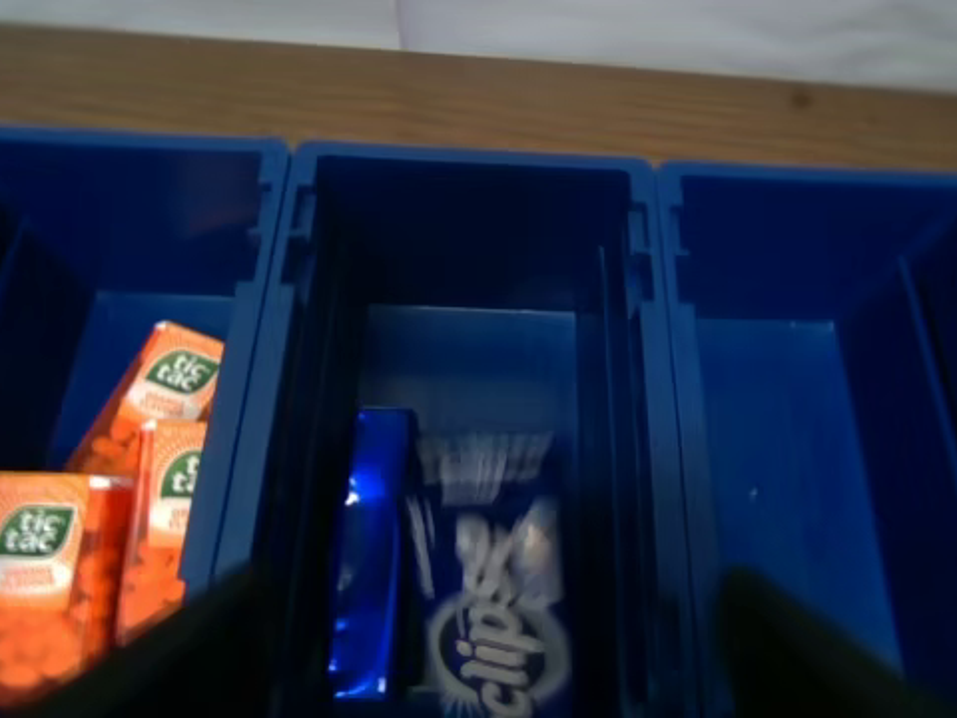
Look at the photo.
[request] how far ahead of the gripper tips is the blue packet at [469, 597] along its axis
Measure in centimetres.
[reply] 6.0 centimeters
[request] What left/right and up/down correction puts the blue packet at [469, 597] dead ahead of the jaws? Measure in centimetres.
[reply] 1.2 centimeters to the left and 7.3 centimeters down
